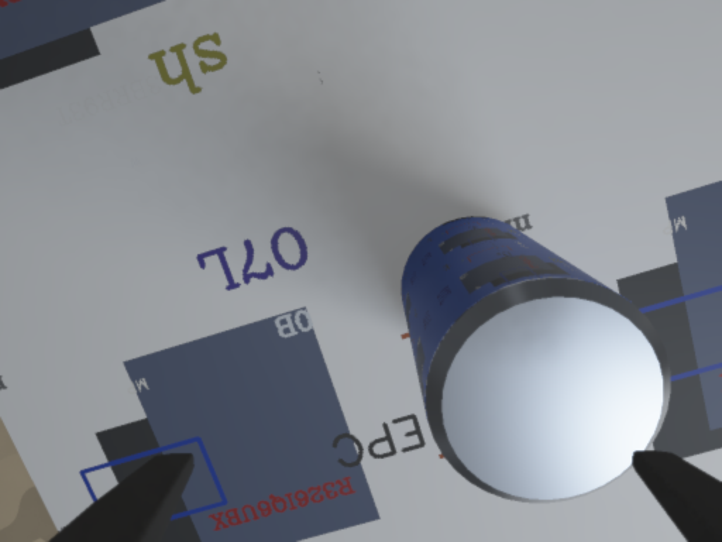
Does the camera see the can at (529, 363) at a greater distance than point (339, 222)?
no

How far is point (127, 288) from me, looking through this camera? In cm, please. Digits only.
27.2

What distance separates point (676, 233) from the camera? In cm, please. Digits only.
26.3

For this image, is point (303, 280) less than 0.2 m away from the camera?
no

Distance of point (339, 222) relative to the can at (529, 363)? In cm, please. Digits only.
13.5

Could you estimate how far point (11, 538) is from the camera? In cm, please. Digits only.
30.5

